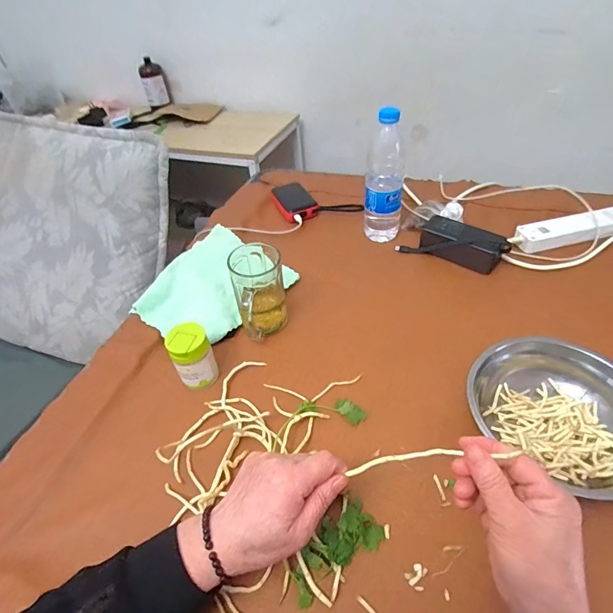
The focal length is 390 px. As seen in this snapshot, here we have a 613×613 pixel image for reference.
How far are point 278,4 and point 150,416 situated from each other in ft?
3.864

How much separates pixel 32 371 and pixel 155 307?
2.548 feet

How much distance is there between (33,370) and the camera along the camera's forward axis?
3.706 feet

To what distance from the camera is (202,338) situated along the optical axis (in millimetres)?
479

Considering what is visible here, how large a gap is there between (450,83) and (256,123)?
0.547m

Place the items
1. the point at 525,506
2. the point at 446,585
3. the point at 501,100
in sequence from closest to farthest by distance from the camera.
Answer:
the point at 525,506 → the point at 446,585 → the point at 501,100

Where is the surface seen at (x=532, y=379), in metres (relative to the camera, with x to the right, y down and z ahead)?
(0.275, 0.089, 0.477)

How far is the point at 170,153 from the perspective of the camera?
91.9 centimetres

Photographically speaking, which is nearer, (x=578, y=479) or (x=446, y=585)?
(x=446, y=585)

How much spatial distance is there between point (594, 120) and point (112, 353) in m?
1.257

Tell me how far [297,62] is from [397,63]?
304 mm

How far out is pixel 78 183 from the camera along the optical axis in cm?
93.2

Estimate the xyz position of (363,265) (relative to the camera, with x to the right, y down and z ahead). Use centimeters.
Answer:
(10.1, -7.3, 69.4)

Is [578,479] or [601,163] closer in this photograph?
[578,479]

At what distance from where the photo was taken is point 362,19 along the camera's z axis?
42.28 inches

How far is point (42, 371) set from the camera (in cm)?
113.9

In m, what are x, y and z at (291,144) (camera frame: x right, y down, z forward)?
(-0.045, -0.505, 1.222)

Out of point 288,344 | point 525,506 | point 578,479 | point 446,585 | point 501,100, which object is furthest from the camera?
point 501,100

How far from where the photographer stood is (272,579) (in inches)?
14.13

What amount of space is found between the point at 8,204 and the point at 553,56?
1458 millimetres

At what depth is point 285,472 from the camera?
311 millimetres

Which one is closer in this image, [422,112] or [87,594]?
[87,594]

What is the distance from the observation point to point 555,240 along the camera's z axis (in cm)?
66.1
